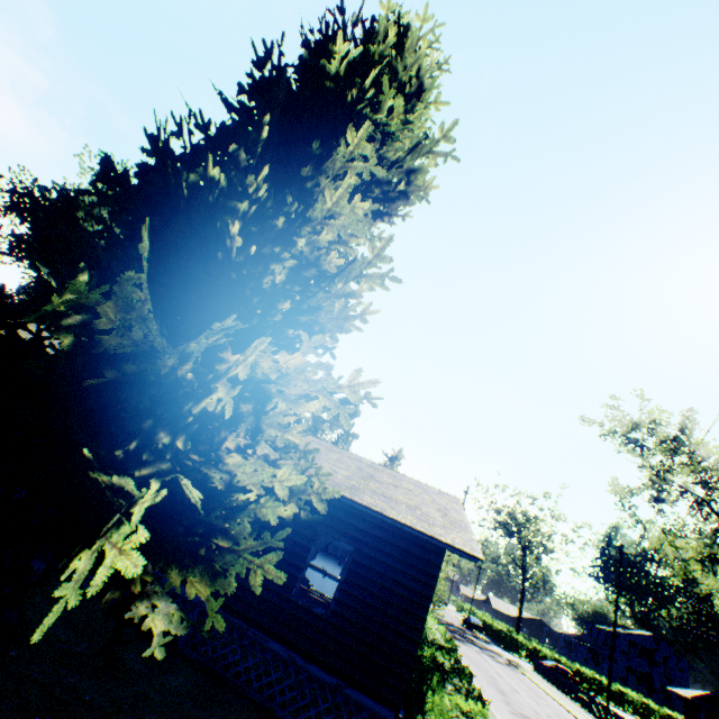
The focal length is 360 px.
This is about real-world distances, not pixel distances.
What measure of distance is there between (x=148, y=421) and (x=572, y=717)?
113 ft

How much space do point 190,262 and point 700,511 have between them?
84.2ft

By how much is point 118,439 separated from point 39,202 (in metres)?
29.2

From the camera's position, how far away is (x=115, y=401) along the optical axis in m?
5.90

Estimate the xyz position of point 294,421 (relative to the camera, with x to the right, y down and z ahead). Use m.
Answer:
(-1.38, 1.33, 7.66)

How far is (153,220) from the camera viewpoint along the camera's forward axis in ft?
23.7

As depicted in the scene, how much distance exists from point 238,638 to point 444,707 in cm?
477

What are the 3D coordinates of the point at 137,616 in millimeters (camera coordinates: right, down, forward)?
(-3303, 3821, 5352)

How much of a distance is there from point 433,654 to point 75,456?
10.4 m

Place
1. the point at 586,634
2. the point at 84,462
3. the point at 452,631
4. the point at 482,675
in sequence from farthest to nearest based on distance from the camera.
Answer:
the point at 586,634, the point at 452,631, the point at 482,675, the point at 84,462

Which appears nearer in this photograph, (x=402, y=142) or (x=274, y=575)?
(x=274, y=575)

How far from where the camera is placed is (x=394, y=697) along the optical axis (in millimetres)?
7680

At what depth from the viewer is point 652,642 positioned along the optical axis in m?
57.2

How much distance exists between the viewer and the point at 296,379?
23.0 ft

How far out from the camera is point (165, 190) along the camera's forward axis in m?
6.77

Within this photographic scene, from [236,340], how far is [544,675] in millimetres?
49009

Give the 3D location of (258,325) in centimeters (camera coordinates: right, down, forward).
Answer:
(-218, -74, 779)

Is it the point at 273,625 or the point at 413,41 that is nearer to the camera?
the point at 273,625

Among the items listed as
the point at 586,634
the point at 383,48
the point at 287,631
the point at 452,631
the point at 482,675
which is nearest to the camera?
the point at 287,631

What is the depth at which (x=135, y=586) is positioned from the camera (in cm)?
522

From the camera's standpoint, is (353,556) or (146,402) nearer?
(146,402)

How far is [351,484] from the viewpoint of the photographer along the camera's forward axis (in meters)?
9.68

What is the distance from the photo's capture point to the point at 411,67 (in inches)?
436
